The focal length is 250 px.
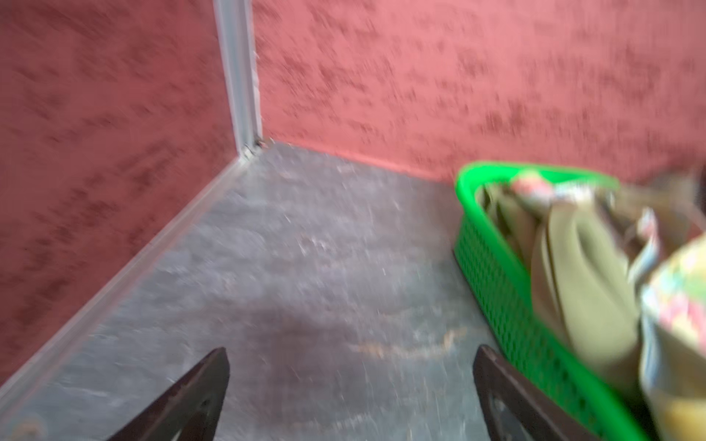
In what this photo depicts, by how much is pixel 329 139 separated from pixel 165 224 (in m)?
0.292

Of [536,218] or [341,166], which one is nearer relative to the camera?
[536,218]

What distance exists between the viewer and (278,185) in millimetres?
371

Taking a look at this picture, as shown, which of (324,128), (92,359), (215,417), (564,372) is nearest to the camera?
(215,417)

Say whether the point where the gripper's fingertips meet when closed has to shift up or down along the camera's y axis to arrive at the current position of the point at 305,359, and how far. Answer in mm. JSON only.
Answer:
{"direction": "down", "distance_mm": 62}

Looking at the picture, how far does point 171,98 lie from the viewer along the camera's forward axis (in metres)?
0.307

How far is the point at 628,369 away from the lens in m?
0.126

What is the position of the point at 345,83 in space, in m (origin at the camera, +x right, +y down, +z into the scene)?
(-0.008, -0.206, 0.406)

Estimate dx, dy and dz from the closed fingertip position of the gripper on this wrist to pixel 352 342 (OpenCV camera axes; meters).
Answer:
(0.002, 0.056, 0.134)

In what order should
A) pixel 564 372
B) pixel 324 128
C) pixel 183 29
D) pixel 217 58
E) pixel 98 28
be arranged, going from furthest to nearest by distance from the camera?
pixel 324 128, pixel 217 58, pixel 183 29, pixel 98 28, pixel 564 372

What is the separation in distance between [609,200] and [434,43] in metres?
0.276

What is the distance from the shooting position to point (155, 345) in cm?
20.2

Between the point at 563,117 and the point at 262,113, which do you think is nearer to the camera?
the point at 563,117

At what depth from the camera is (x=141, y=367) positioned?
0.191m

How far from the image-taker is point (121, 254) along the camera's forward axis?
11.28 inches

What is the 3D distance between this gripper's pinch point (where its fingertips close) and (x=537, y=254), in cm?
12.9

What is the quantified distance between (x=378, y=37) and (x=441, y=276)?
0.324 m

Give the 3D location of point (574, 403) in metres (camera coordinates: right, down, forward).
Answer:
(0.148, 0.114, 0.163)

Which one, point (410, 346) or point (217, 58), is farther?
point (217, 58)

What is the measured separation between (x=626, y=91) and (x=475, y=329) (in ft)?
1.233

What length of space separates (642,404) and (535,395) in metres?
0.121

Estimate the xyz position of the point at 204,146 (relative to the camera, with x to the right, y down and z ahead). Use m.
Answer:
(-0.226, -0.105, 0.384)

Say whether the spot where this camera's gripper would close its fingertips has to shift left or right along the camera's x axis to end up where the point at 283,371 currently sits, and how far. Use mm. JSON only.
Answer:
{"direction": "left", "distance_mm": 54}

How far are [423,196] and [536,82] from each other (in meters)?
0.213

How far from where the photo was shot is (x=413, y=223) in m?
0.358

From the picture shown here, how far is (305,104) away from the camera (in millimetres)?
441

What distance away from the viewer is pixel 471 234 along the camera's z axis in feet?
0.899
